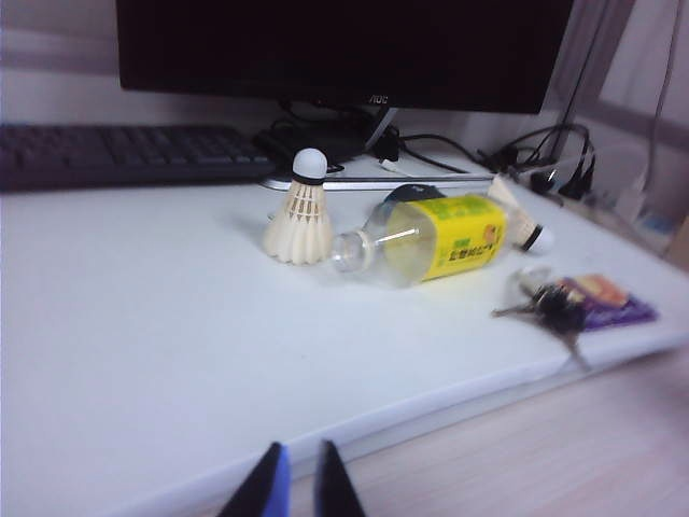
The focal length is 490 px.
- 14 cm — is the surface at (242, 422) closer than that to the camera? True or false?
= False.
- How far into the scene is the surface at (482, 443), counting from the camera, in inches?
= 13.3
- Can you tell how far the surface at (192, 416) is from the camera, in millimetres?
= 240
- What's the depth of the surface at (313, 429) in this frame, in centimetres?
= 24.7
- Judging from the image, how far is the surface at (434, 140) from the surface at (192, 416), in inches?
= 24.8
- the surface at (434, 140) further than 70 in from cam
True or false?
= False.
